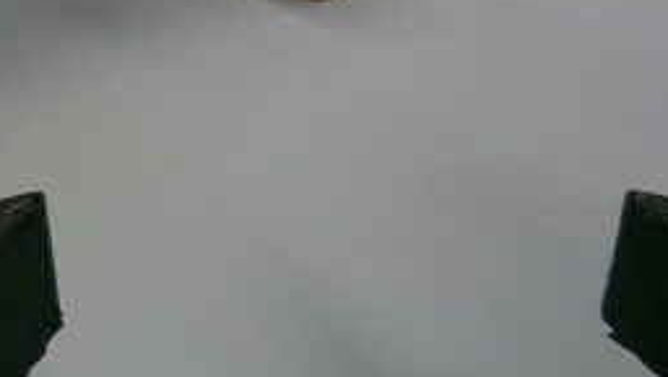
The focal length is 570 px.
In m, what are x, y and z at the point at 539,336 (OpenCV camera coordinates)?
(0.058, 0.042, 0.169)

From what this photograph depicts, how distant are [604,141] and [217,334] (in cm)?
15.9

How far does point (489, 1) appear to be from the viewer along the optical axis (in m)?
0.294

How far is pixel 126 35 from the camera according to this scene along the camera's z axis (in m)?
0.287

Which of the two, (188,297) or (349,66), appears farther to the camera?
(349,66)

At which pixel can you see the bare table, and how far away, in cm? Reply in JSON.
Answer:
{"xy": [313, 253], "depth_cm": 19.0}

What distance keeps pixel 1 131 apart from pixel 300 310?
6.45 inches

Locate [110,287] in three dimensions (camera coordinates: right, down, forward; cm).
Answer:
(-7.5, 3.3, 18.2)

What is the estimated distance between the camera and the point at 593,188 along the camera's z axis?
206 millimetres

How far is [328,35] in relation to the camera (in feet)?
0.910

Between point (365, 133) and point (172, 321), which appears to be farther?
point (365, 133)

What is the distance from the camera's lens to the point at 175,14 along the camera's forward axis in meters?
0.298

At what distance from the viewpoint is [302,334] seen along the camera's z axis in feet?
0.558

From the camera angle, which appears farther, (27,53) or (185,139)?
(27,53)

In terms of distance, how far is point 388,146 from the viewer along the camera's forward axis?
22.4 cm

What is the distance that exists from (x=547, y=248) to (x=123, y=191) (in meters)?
0.152

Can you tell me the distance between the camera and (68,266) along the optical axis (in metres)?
0.188

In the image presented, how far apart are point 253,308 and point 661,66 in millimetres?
201
